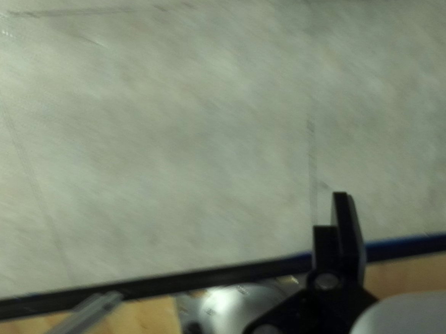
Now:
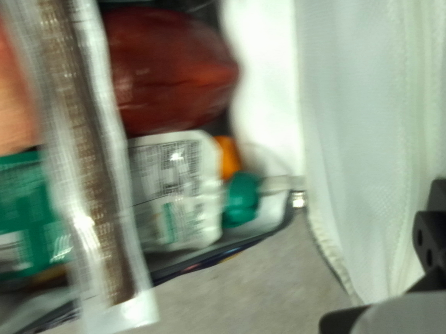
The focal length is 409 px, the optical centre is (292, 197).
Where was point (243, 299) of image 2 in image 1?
[330, 69]
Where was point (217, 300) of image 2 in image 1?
[309, 60]
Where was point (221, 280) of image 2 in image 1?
[316, 41]
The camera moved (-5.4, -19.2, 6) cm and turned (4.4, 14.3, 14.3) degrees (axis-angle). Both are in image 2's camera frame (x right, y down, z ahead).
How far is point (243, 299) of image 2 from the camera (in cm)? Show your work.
In image 1: (330, 69)
Lens distortion: small
Without the rotation = (330, 69) rotated by (-4.4, -14.3, -14.3) degrees = (200, 108)
Shift in y = 108 - 299 = -191 px
Pixels from centre = 108 - 197 = -89 px
Depth = (focal length · move down - pixels from centre · move ahead) / shift = (409 · (-19.2) - (-89) · 6) / (-191) = (-7852.8 - (-534)) / (-191) = -7318.8 / (-191) = 38.3 cm
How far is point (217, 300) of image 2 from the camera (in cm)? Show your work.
In image 1: (309, 60)
Lens distortion: small
Without the rotation = (309, 60) rotated by (-4.4, -14.3, -14.3) degrees = (176, 103)
Shift in y = 103 - 300 = -197 px
Pixels from centre = 103 - 197 = -94 px
Depth = (focal length · move down - pixels from centre · move ahead) / shift = (409 · (-19.2) - (-94) · 6) / (-197) = (-7852.8 - (-564)) / (-197) = -7288.8 / (-197) = 37.0 cm
